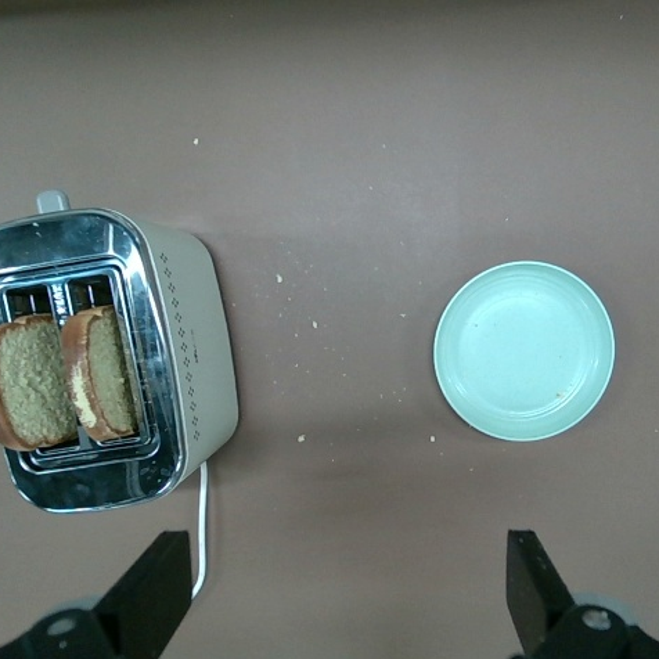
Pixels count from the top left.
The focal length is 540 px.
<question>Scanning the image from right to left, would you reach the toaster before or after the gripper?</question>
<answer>after</answer>
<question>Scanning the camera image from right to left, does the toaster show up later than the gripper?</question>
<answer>yes</answer>
